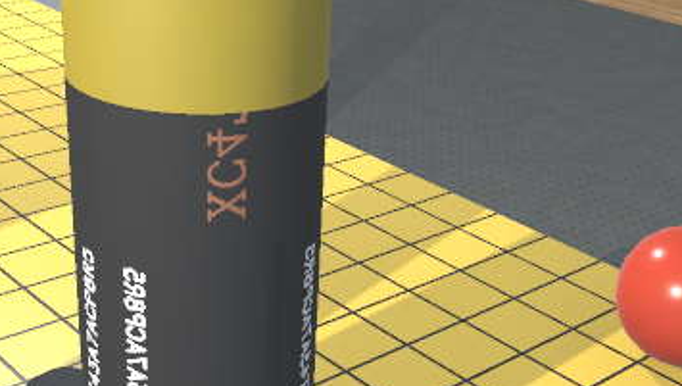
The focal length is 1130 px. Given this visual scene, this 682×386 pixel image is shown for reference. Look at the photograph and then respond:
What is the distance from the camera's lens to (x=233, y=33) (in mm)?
294

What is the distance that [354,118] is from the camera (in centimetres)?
277.4

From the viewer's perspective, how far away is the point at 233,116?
0.994 ft

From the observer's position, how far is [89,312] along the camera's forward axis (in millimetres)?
341

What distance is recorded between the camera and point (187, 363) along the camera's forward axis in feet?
1.08

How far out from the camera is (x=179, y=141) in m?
0.30

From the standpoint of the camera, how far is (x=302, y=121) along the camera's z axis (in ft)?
1.04

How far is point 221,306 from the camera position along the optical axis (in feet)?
1.07

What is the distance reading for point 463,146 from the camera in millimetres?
2632
